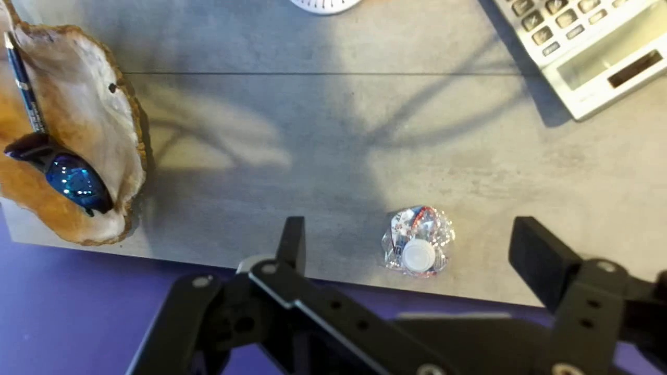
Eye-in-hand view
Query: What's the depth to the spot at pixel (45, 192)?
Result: 0.438 m
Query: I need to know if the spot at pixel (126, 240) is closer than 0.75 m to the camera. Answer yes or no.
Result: Yes
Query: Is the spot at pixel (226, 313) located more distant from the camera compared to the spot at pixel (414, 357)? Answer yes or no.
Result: Yes
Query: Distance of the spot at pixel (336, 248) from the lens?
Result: 0.429 m
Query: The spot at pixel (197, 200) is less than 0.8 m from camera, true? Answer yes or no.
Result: Yes
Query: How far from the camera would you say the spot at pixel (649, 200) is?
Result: 0.337 m
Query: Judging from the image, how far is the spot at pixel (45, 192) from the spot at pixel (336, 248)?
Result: 0.340 m
